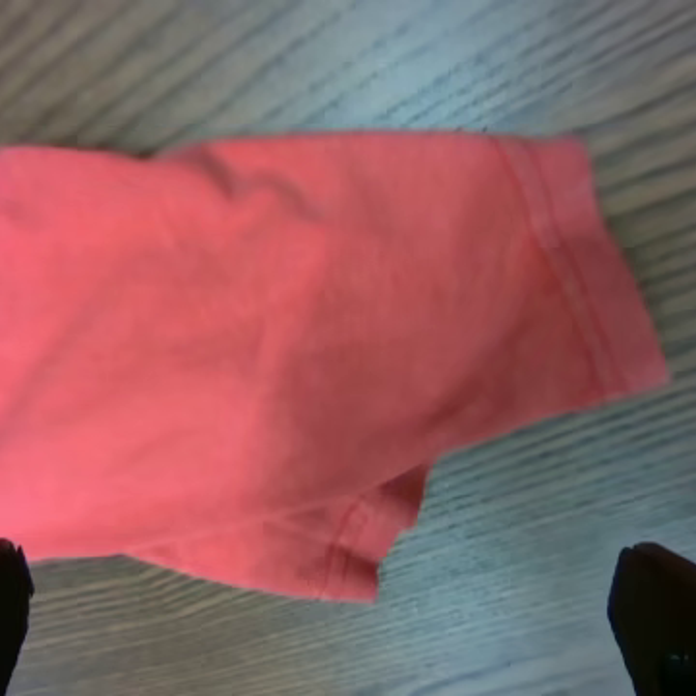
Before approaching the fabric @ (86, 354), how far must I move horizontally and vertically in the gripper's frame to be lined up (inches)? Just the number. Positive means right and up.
-3.4, -1.1
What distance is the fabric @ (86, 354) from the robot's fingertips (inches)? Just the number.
6.3
